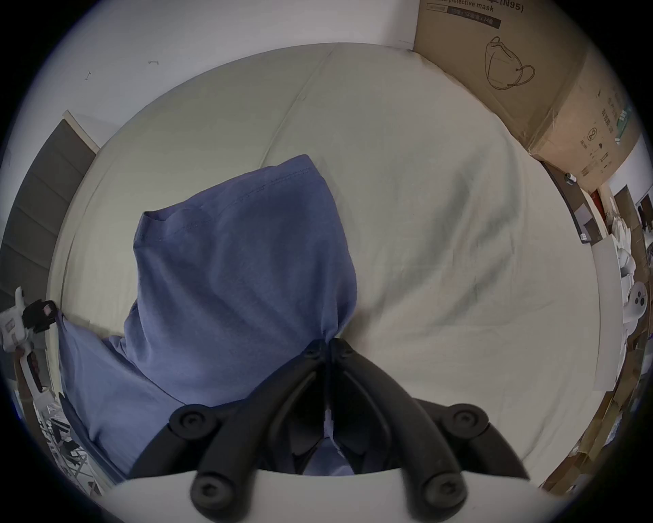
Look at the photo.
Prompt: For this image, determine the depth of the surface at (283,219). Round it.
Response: 13 centimeters.

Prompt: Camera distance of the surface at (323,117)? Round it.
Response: 17 centimeters.

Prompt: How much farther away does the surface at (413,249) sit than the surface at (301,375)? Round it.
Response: 5 centimeters.

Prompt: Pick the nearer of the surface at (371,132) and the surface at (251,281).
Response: The surface at (251,281).

